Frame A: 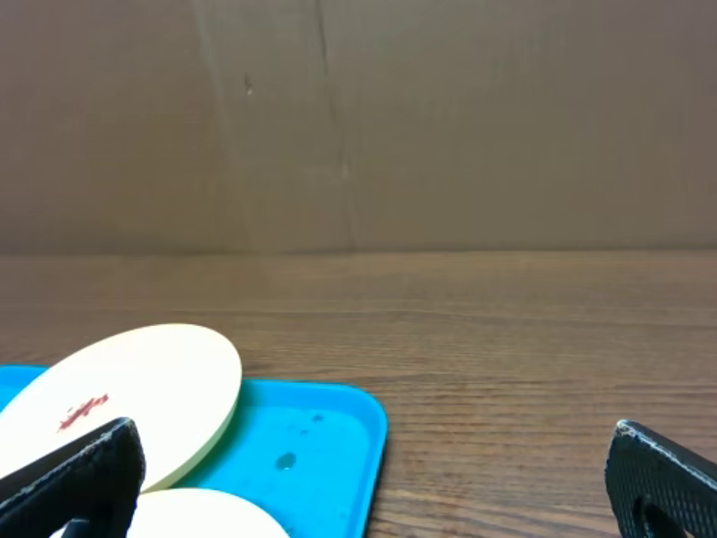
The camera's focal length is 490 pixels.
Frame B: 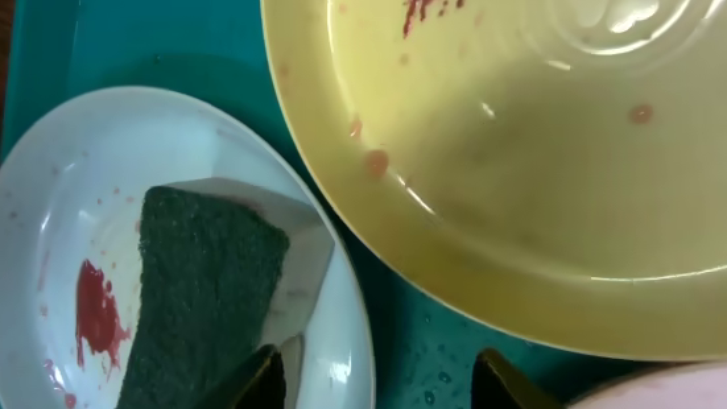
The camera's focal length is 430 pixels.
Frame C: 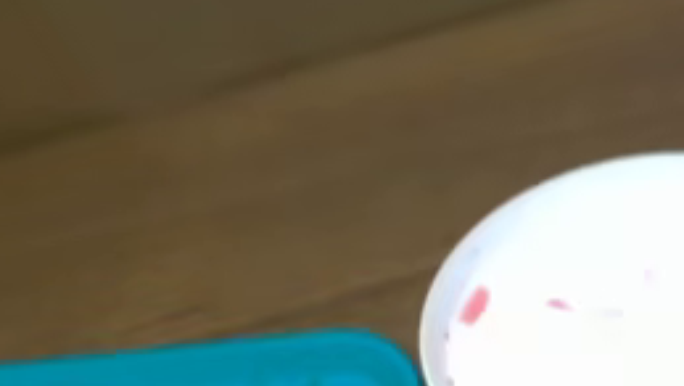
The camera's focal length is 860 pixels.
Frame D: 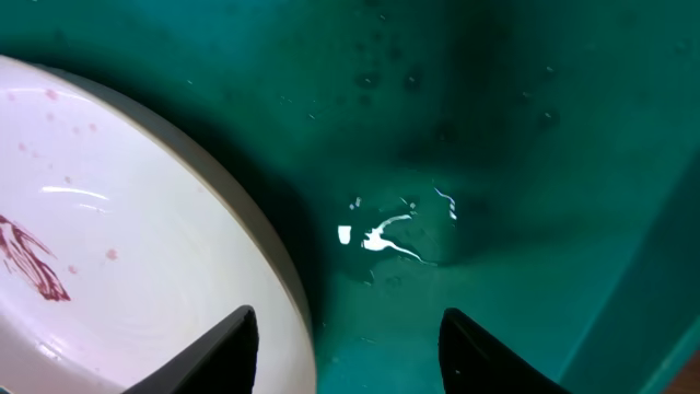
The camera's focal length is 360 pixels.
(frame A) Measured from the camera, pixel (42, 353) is 20 in away.
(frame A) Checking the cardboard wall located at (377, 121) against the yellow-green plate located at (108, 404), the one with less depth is the yellow-green plate.
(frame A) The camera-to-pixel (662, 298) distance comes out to 18 in.
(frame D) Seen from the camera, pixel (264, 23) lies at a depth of 3 in.
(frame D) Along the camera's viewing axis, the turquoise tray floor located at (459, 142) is 4 in out.
